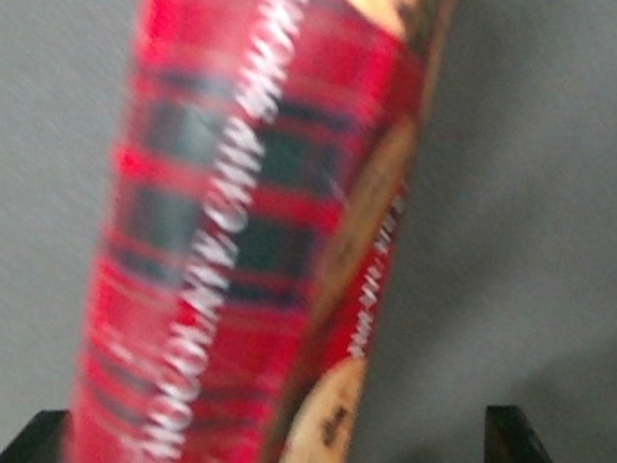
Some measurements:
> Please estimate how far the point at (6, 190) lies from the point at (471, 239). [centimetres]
12.7
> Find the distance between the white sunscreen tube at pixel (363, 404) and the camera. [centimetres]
no white sunscreen tube in this image
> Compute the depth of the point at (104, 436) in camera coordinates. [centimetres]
10.5
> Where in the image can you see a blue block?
blue block not visible
